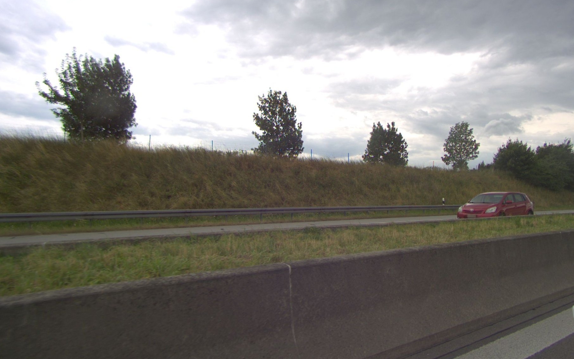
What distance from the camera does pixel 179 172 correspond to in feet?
71.4

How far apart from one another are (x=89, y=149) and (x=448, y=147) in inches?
1895

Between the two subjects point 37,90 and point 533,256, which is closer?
point 533,256

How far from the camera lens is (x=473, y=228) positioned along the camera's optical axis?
5.27m

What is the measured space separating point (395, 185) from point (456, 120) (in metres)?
26.0

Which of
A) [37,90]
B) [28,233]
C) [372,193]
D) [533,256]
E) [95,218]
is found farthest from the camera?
[372,193]

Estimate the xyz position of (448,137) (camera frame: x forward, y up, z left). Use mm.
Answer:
(50036, 6410, -25854)

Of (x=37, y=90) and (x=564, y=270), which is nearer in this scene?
(x=564, y=270)

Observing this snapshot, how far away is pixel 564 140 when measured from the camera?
177ft

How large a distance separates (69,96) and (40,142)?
3.35 m

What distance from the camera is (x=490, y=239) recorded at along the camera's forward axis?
13.1 feet

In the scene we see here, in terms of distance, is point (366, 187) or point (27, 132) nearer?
point (27, 132)

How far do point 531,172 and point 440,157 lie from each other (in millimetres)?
13611

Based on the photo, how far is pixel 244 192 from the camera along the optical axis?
2209 centimetres

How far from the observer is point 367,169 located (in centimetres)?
3218

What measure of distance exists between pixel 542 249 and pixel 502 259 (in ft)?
3.67

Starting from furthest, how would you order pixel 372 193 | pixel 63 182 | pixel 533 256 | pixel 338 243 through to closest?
pixel 372 193 → pixel 63 182 → pixel 533 256 → pixel 338 243

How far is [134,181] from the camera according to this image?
19049 mm

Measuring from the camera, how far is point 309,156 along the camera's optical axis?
100 ft

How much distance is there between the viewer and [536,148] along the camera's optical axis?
183 feet

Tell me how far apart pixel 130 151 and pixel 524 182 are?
5500cm

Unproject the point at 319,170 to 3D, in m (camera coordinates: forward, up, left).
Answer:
(28.47, 0.76, -2.99)

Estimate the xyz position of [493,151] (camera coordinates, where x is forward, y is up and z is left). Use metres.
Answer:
(49.95, 4.39, -33.01)
